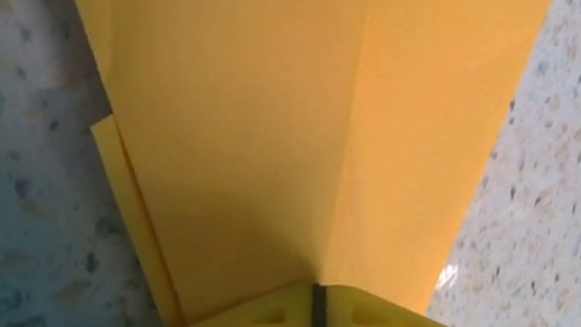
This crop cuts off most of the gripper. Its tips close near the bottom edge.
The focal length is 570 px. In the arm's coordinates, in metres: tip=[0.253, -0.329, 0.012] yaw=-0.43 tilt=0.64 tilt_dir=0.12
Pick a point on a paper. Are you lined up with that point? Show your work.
Paper: pixel (311, 8)
Going straight down, the gripper lands at: (308, 308)
Error right in the picture: about -0.004 m
Error up in the picture: about 0.050 m
Picture right, in the arm's axes = (cos(yaw), sin(yaw)) = (cos(-0.43), sin(-0.43)) = (0.909, -0.417)
Picture up, in the arm's axes = (-sin(yaw), cos(yaw)) = (0.417, 0.909)
Move = error right * picture right + error up * picture up = -0.004 * (0.909, -0.417) + 0.050 * (0.417, 0.909) = (0.017, 0.047) m
Goal = tip + move = (0.253, -0.329) + (0.017, 0.047) = (0.270, -0.282) m
Distance to move = sqrt(0.017^2 + 0.047^2) = 0.050 m
Lined up (within 0.02 m)? 0.050 >= 0.02, so no
